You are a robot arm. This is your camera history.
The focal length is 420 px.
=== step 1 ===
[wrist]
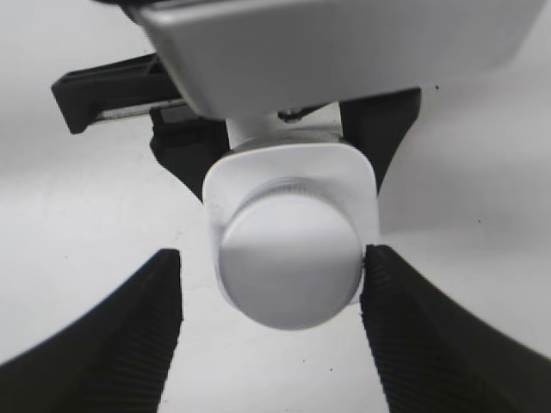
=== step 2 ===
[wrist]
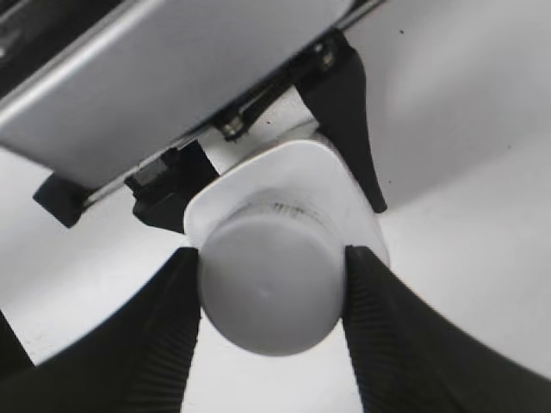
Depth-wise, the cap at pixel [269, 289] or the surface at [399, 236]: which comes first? The cap at pixel [269, 289].
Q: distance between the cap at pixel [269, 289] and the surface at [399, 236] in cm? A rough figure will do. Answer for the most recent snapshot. 14 cm.
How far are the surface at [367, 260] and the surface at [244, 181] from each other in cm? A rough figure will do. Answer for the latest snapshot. 4 cm.
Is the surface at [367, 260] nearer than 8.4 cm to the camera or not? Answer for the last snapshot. No.
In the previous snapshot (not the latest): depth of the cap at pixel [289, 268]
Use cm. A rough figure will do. 10 cm.
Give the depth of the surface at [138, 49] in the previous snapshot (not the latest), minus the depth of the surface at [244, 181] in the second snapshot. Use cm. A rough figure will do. 10 cm.
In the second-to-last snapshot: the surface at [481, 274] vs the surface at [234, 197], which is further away The surface at [481, 274].
